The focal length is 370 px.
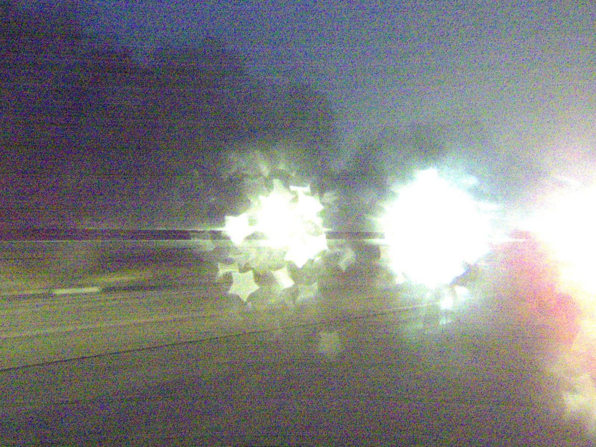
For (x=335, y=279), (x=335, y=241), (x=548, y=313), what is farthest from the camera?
(x=335, y=241)

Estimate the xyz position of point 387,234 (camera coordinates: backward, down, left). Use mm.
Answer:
(-16899, 462, -4026)

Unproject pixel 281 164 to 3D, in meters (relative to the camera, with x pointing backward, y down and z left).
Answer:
(-53.76, -8.24, 2.44)

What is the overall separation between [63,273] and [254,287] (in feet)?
14.2

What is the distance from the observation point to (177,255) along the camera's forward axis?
9.65 metres

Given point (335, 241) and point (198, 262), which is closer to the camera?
point (198, 262)

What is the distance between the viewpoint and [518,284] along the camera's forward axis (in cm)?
1028

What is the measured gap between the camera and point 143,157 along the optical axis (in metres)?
32.9

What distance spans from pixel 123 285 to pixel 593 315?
9.33 metres

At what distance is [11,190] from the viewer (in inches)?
952

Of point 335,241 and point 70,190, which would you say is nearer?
point 335,241

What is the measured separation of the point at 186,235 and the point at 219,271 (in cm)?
267

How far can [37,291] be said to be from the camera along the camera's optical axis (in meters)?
7.37

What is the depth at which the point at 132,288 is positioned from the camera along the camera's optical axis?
8337 millimetres

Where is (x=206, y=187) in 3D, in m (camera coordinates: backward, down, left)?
(-42.29, -4.06, 10.77)

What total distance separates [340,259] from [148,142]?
25.0 m

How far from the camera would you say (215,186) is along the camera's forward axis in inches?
1686

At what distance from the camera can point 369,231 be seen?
54.3 ft

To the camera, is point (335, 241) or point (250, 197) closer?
point (335, 241)

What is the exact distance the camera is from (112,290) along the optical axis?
813 cm

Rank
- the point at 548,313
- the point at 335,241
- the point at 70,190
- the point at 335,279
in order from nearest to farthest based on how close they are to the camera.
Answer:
the point at 548,313 < the point at 335,279 < the point at 335,241 < the point at 70,190

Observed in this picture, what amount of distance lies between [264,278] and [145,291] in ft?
10.7

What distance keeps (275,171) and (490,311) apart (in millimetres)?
48635
